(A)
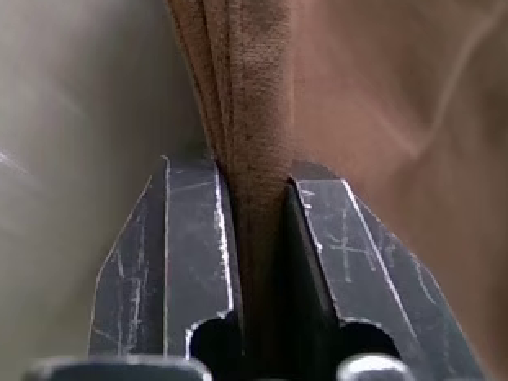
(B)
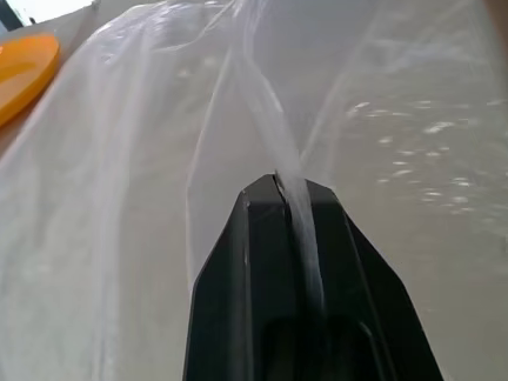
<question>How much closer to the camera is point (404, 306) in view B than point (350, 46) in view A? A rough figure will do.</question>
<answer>7 cm</answer>
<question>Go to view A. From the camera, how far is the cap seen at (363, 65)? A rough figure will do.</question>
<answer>14 cm</answer>
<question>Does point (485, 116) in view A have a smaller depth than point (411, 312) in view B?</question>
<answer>no</answer>
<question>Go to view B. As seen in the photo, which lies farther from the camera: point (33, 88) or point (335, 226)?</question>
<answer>point (33, 88)</answer>
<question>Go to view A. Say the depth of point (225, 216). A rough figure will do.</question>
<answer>8 cm</answer>
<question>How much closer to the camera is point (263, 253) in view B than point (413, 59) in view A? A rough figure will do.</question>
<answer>9 cm</answer>
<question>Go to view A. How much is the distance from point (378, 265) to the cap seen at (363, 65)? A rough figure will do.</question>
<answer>8 cm</answer>
